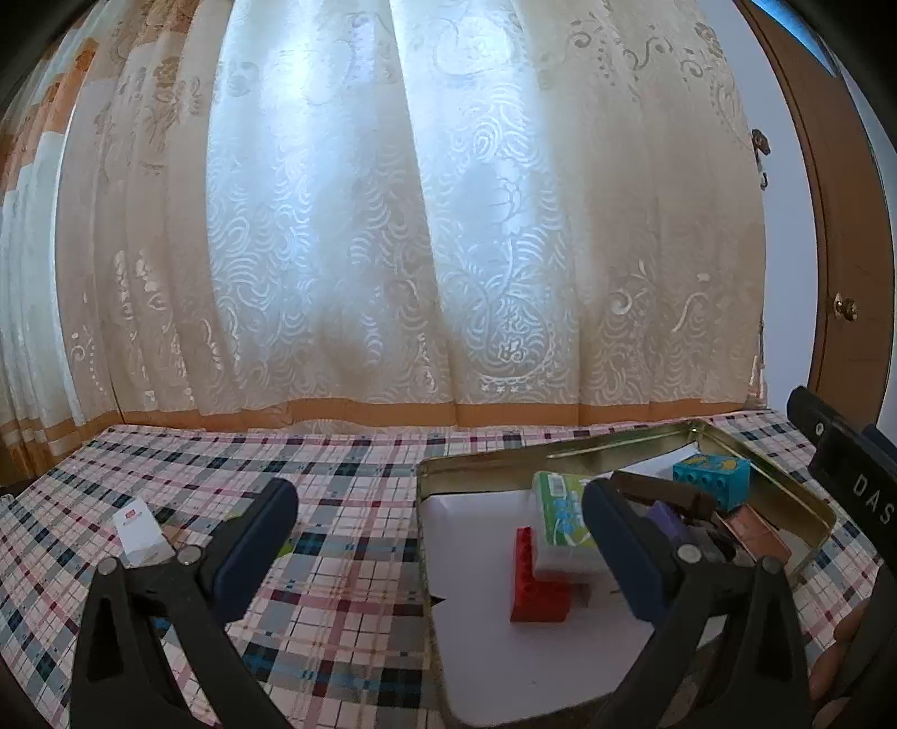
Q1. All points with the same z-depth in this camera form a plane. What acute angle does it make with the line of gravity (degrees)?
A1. Approximately 16 degrees.

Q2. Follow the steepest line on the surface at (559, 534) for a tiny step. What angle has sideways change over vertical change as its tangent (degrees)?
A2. Approximately 86 degrees.

